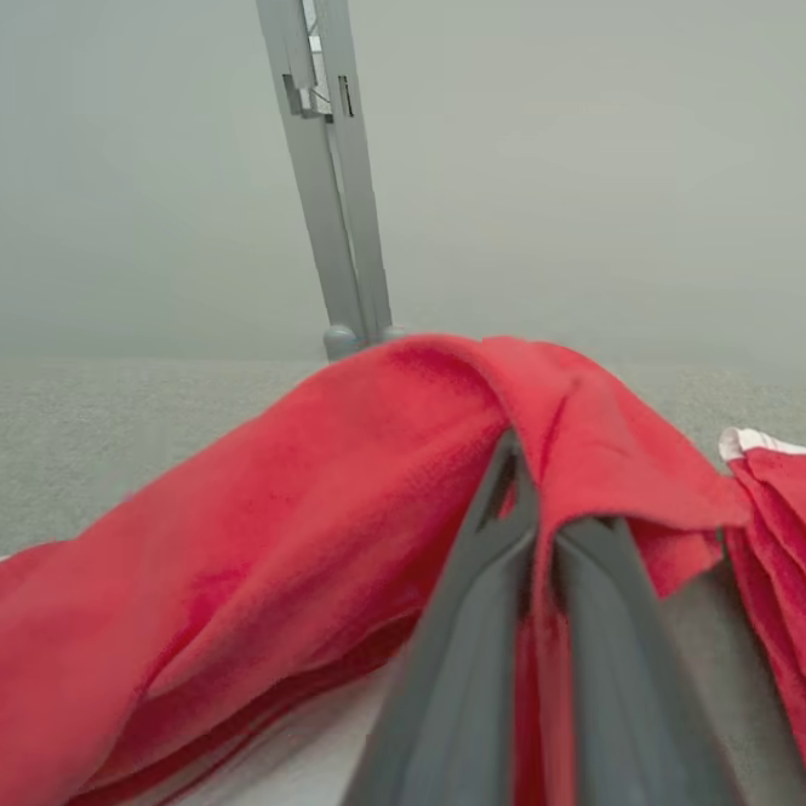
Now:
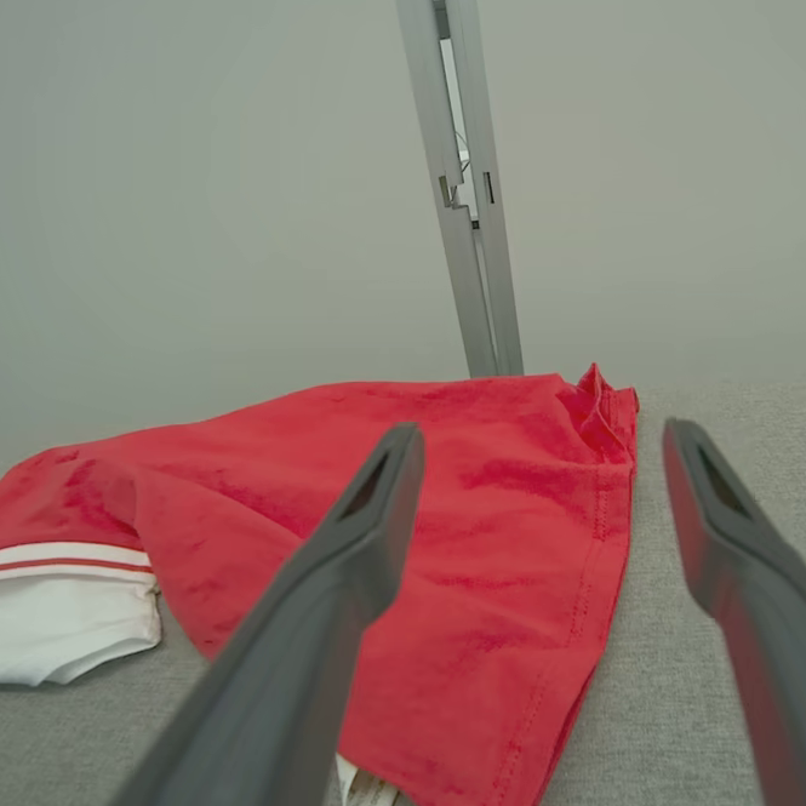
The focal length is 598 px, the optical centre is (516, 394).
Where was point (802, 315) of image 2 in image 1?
[699, 285]
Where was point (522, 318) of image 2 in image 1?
[388, 256]
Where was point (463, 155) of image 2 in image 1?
[314, 48]
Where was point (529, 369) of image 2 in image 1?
[394, 314]
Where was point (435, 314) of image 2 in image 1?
[284, 241]
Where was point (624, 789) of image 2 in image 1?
out of view
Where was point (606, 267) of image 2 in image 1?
[485, 207]
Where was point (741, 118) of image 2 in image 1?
[652, 45]
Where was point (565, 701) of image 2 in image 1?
out of view
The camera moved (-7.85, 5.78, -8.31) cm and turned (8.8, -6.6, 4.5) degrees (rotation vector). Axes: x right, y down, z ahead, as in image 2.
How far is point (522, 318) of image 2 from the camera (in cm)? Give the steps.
Same point in image 1: (388, 256)
Lens distortion: small
With the camera's turn undone = (388, 256) rotated by (-8.8, 6.6, -4.5) degrees = (454, 359)
Parallax in x = 454 - 522 = -68 px
Pixels from centre = 454 - 516 = -62 px
Depth = (focal length * move right - pixels from centre * move ahead) / parallax = (598 * (-7.85) - (-62) * (-8.31)) / (-68) = (-4694.3 - 515.22) / (-68) = -5209.52 / (-68) = 76.6 cm
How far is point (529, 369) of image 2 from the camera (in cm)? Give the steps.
Same point in image 1: (394, 314)
Lens distortion: small
With the camera's turn undone = (394, 314) rotated by (-8.8, 6.6, -4.5) degrees = (463, 414)
Parallax in x = 463 - 529 = -66 px
Pixels from centre = 463 - 516 = -53 px
Depth = (focal length * move right - pixels from centre * move ahead) / parallax = (598 * (-7.85) - (-53) * (-8.31)) / (-66) = (-4694.3 - 440.43) / (-66) = -5134.73 / (-66) = 77.8 cm
